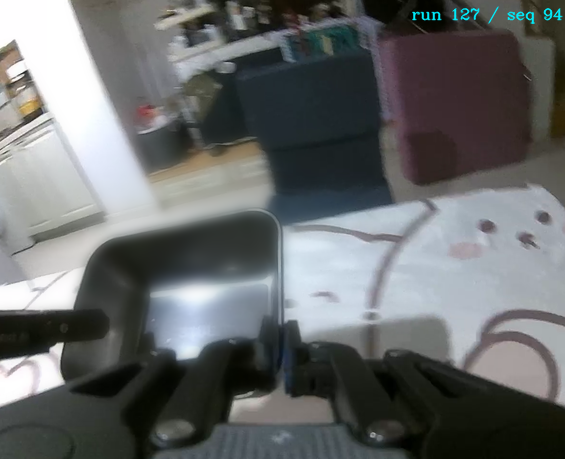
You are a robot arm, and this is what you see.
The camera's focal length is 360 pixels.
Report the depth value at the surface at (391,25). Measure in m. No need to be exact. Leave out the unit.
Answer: 1.5
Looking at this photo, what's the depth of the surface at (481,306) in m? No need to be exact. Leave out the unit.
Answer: 0.3
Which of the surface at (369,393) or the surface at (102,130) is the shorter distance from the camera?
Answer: surface at (369,393)
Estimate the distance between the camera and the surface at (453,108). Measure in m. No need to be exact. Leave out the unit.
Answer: 1.6
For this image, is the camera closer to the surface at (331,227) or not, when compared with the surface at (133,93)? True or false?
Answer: true
